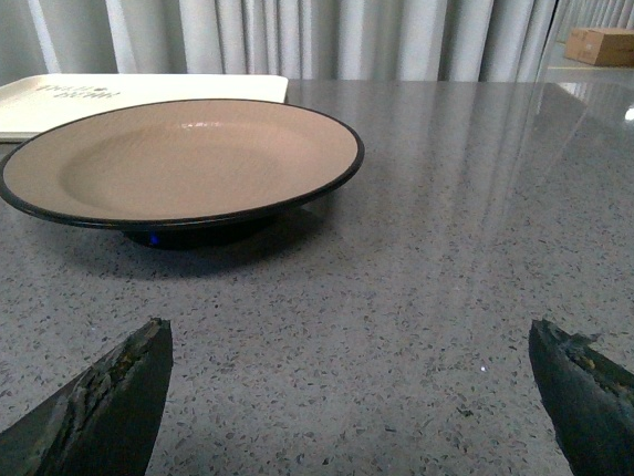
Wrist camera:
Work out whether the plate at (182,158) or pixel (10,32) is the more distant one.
Pixel (10,32) is the more distant one.
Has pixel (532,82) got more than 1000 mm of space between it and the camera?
No
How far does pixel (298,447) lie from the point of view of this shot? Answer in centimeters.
15.6 cm, roughly.
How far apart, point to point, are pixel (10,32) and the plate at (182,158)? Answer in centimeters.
Around 63.5 cm.
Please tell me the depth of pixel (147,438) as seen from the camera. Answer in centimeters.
The depth is 8.8 cm.
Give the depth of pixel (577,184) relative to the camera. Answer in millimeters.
Around 359 mm.
